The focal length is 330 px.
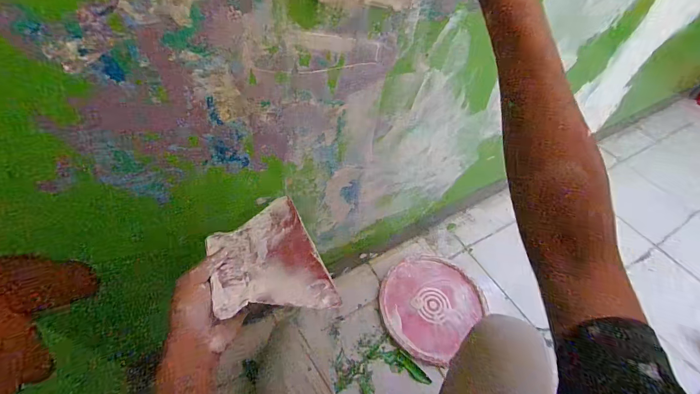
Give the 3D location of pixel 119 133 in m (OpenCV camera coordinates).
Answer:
(-0.234, -0.064, 0.338)

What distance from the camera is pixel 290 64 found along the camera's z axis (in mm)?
383

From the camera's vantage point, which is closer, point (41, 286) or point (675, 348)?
point (41, 286)

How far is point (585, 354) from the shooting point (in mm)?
269

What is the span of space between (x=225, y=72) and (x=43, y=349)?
1.098 feet

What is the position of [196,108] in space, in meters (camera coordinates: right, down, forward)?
(-0.165, -0.095, 0.359)

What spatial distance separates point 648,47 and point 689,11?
13.4 centimetres

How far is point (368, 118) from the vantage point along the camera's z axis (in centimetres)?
52.7

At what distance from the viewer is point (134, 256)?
0.400m

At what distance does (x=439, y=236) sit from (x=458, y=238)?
0.246 feet

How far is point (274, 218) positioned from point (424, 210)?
559 millimetres

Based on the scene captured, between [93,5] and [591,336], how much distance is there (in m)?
0.470

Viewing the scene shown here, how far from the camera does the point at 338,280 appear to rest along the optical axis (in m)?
0.920

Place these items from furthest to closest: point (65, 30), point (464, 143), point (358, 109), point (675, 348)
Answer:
point (675, 348)
point (464, 143)
point (358, 109)
point (65, 30)

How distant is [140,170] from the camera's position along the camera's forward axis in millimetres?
376

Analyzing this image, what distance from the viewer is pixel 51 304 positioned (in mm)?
342

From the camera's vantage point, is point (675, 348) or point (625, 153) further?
point (625, 153)

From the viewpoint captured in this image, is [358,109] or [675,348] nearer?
[358,109]

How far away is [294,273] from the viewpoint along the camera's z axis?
400mm

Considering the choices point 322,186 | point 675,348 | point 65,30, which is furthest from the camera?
point 675,348

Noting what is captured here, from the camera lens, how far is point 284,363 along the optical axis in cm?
64.0

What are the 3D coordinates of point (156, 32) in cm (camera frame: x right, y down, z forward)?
(-16.9, -14.4, 29.1)

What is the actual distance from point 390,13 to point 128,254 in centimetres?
42.5
